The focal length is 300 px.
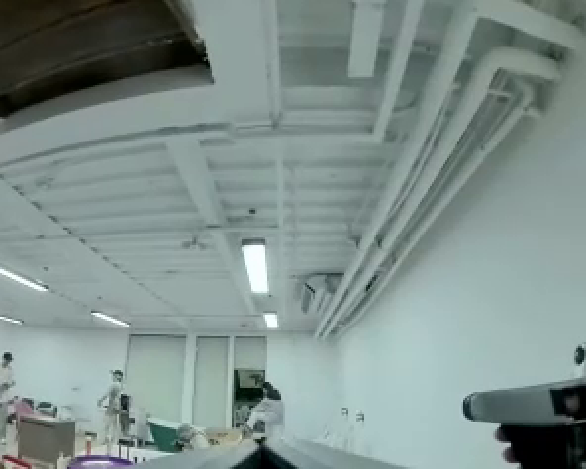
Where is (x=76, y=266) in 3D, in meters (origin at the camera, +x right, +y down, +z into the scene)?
(-2.794, 0.316, 3.294)

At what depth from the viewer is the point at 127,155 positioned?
1875 millimetres

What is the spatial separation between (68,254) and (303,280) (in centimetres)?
296.4

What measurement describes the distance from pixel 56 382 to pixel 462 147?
607.1cm

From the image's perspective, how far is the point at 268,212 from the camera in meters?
2.586

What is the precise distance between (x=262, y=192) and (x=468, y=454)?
7.541 feet

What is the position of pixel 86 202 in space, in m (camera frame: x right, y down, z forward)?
(-1.764, -0.336, 2.267)

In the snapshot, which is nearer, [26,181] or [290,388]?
[26,181]

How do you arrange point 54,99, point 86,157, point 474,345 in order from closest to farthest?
point 54,99 < point 474,345 < point 86,157

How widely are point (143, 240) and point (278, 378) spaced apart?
3.065m

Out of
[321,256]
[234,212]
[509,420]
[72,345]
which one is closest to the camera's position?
[509,420]

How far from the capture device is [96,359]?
4062 mm

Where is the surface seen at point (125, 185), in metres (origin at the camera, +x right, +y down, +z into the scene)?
(-1.279, -0.423, 2.139)

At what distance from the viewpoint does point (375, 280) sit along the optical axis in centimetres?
345.9

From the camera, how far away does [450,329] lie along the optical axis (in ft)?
6.131

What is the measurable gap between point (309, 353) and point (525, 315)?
385.9cm

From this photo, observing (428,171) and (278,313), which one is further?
(278,313)

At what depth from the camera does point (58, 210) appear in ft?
7.588

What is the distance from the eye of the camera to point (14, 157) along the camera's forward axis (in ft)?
4.516

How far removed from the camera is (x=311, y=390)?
4.375 m

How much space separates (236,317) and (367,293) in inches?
91.16

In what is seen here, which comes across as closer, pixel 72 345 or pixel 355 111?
pixel 355 111

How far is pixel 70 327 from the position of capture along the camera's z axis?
4249 millimetres
